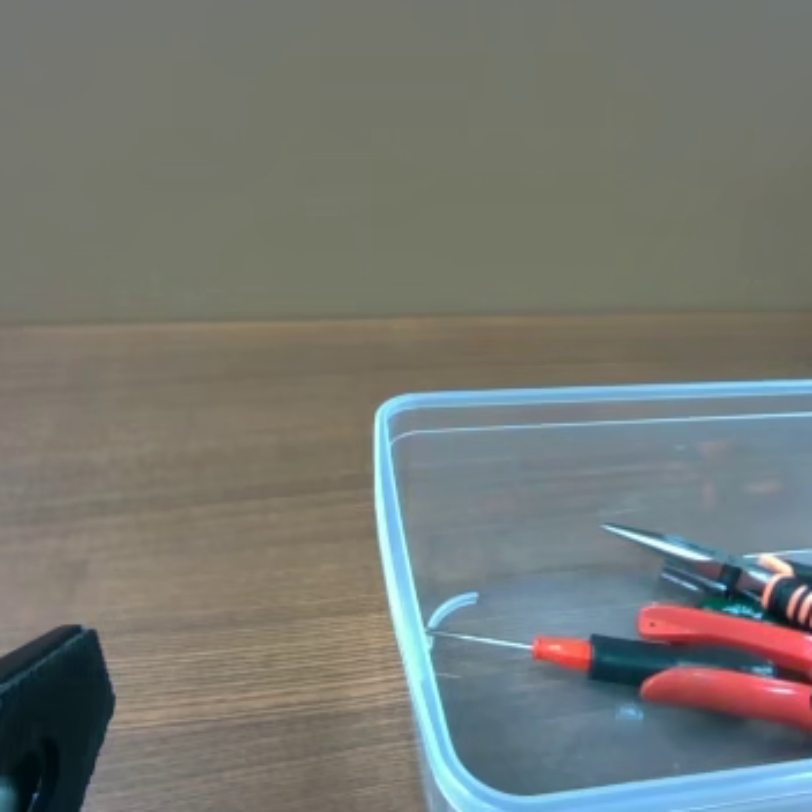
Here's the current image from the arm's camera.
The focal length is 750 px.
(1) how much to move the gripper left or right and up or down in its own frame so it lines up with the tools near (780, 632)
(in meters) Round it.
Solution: right: 0.13 m; down: 0.15 m
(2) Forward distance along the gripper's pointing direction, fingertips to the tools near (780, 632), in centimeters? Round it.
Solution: approx. 17 cm
